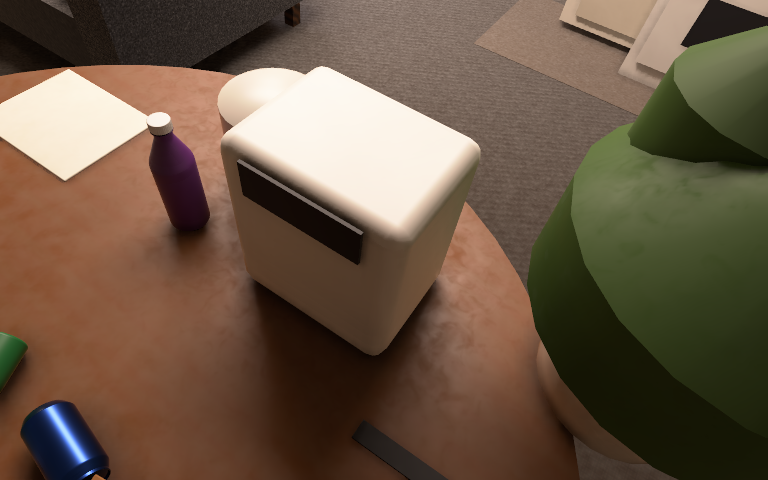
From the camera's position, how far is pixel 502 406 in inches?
30.03

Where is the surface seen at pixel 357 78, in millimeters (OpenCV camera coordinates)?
(-132, -805, 2472)

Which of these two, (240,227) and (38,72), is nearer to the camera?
(240,227)

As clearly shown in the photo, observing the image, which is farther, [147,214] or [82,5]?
[82,5]

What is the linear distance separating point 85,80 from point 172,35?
0.98 metres

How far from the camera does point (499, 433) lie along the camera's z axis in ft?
2.42

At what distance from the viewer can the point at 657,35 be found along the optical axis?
8.145 feet

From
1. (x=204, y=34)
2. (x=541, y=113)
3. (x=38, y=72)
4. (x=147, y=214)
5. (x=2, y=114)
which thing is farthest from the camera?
(x=541, y=113)

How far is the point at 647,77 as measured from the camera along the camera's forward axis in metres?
2.67

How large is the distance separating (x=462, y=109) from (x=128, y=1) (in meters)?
1.46

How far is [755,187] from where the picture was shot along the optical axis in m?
0.42

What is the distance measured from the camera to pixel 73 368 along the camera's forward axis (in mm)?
731

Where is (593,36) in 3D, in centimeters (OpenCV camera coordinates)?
(124.5, -120.9, 294.5)

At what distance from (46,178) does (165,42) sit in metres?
1.22

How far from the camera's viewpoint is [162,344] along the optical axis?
76.6 cm

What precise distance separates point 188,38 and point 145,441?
1.80m

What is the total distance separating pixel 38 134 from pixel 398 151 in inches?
31.95

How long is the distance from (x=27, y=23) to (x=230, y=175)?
2.06m

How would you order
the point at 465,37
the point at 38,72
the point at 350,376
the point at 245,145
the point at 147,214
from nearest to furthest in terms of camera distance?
1. the point at 245,145
2. the point at 350,376
3. the point at 147,214
4. the point at 38,72
5. the point at 465,37

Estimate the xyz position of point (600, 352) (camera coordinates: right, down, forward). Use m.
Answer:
(0.214, 0.111, 0.490)

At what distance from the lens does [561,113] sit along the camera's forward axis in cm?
247.2

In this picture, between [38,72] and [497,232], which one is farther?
[497,232]

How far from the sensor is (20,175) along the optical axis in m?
0.93
